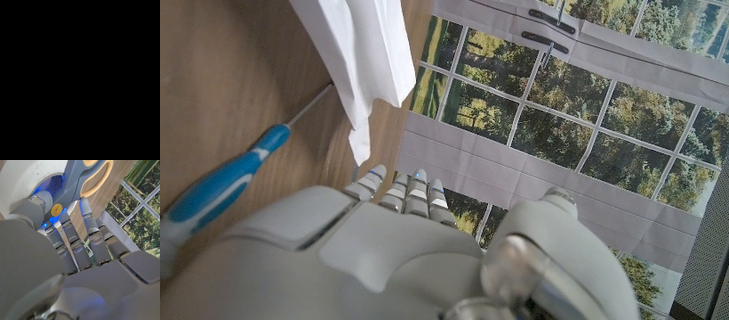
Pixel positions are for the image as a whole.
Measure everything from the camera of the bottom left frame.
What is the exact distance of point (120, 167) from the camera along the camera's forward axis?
29.3 centimetres

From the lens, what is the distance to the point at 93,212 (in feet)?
1.258

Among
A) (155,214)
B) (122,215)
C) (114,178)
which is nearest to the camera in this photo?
(114,178)

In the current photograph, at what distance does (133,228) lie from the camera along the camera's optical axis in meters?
0.406

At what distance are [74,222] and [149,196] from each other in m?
0.267

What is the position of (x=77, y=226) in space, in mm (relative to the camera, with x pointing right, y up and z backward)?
(-9, 42, -357)

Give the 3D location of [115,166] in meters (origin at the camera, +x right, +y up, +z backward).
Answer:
(0.088, 0.172, -0.262)

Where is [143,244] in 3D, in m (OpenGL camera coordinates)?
(0.245, -0.016, -0.398)

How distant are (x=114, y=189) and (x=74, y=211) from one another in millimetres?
218

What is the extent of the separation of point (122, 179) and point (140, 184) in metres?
0.062

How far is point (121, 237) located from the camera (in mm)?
447

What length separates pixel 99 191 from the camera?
0.945 feet

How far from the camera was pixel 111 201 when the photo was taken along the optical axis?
43.5 centimetres

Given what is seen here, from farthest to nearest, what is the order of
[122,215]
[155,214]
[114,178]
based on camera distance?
[122,215]
[155,214]
[114,178]

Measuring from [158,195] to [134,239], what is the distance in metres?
0.157

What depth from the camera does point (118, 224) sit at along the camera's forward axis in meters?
0.442

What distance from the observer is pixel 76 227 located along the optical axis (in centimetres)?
35.3

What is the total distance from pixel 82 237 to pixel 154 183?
326 mm

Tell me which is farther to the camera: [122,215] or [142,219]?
[122,215]

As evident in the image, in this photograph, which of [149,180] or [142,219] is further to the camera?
[142,219]

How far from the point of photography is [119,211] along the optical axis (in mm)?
425

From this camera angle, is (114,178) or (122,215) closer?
(114,178)

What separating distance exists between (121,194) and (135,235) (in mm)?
160
